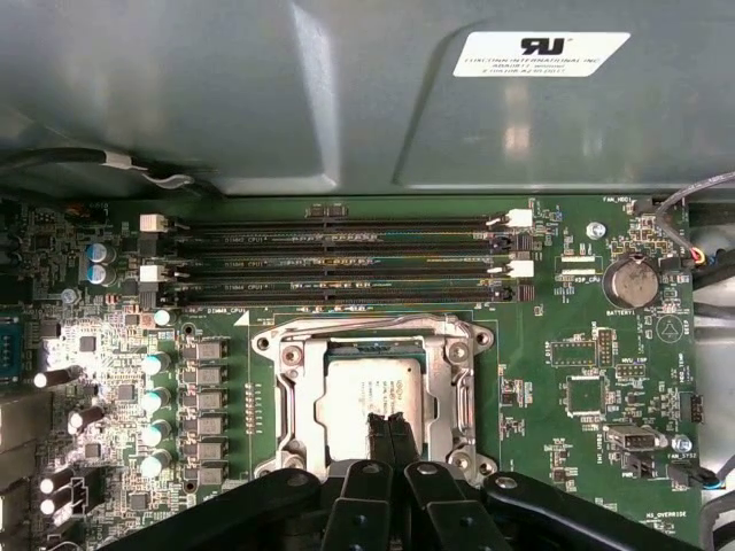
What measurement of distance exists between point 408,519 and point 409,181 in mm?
126

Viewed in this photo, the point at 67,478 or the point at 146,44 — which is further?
the point at 67,478

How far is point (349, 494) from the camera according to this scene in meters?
0.100

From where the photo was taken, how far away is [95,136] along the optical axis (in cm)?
13.9

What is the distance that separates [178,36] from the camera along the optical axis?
3.45 inches

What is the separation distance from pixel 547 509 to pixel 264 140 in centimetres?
12.9

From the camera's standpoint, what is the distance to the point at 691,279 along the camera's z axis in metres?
0.205

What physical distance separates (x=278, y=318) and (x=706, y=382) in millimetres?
206

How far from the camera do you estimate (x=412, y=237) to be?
0.199 m

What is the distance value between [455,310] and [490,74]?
0.117 meters

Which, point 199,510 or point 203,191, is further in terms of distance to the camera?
point 203,191

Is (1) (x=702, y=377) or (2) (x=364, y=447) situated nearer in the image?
(2) (x=364, y=447)

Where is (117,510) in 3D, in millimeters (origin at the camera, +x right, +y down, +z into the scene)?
(-107, 97, 194)

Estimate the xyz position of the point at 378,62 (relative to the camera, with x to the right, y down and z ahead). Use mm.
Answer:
(3, -46, 94)

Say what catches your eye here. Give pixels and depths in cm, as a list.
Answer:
- board [551, 380]: 20.1 cm
- socket [373, 396]: 19.1 cm

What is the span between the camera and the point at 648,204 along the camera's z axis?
198 millimetres

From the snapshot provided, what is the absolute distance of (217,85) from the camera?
109 mm

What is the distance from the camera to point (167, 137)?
0.472ft
